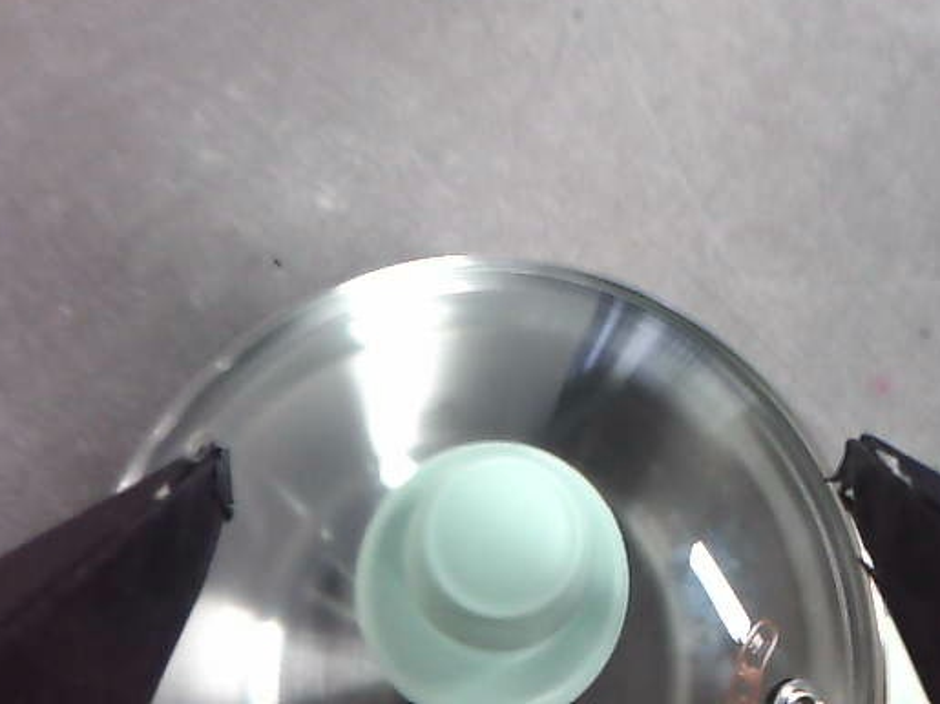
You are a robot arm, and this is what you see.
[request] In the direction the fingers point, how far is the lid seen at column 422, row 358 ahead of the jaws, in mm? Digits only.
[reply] 66
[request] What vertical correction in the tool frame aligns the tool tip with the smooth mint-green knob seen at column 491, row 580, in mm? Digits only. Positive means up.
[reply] -22
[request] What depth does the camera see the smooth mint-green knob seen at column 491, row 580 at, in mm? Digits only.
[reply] 132
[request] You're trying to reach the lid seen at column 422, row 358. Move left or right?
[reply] left
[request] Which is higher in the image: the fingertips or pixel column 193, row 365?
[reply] pixel column 193, row 365
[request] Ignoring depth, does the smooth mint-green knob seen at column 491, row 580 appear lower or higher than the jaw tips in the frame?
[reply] lower
